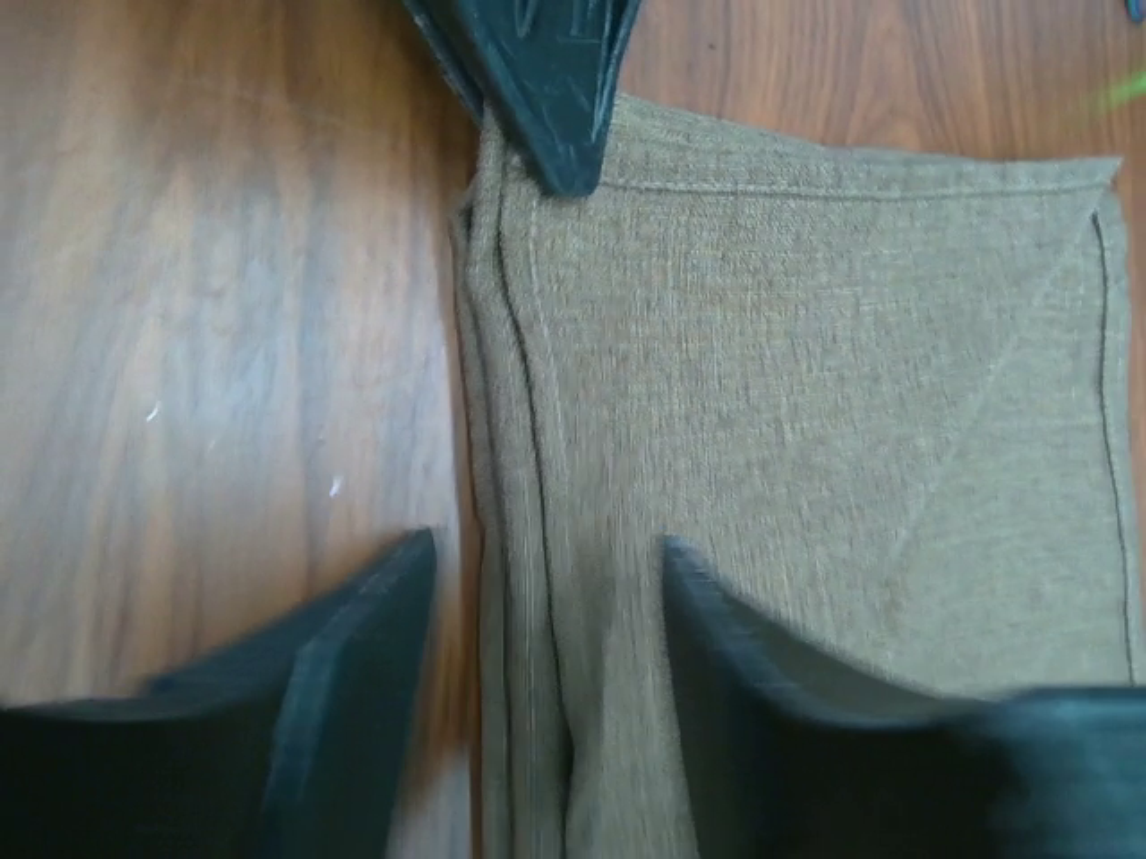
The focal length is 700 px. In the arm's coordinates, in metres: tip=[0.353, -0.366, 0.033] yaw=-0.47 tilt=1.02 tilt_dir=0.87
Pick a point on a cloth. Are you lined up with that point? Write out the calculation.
Cloth: pixel (833, 367)
Spot straight below the gripper: (524, 549)
Gap right in the picture ~ 0.097 m
Gap up in the picture ~ 0.052 m
Picture right, in the arm's axes = (cos(yaw), sin(yaw)) = (cos(-0.47), sin(-0.47)) = (0.892, -0.453)
Picture up, in the arm's axes = (-sin(yaw), cos(yaw)) = (0.453, 0.892)
Move = gap right * picture right + gap up * picture up = 0.097 * (0.892, -0.453) + 0.052 * (0.453, 0.892) = (0.110, 0.002) m
Target = tip + move = (0.353, -0.366) + (0.110, 0.002) = (0.463, -0.364) m
Distance to move = sqrt(0.110**2 + 0.002**2) = 0.110 m
Lined up (within 0.02 m)? 0.110 >= 0.02, so no
